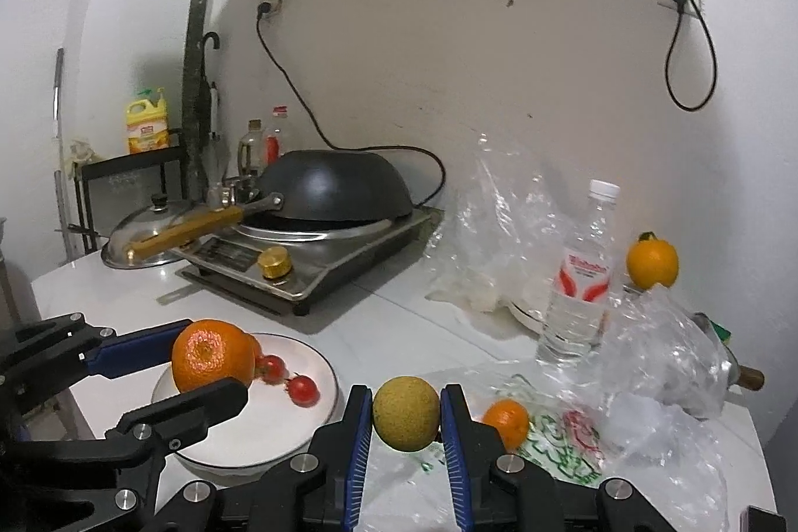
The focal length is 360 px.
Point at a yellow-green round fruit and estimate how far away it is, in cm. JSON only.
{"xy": [405, 407], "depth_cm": 11.2}
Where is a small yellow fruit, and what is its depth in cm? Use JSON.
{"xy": [651, 259], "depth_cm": 46.9}
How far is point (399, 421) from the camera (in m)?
0.111
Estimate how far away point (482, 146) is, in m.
0.390
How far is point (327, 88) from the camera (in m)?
0.747
